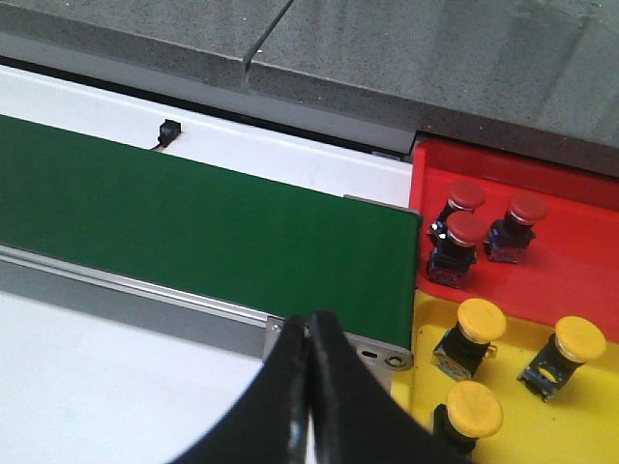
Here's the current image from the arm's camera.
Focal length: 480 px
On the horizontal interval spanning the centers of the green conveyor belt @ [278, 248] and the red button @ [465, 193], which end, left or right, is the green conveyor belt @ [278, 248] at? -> Left
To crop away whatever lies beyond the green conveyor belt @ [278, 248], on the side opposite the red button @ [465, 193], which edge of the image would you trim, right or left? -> Left
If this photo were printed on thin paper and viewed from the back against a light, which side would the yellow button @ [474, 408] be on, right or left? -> Left
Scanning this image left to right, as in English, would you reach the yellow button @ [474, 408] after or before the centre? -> After
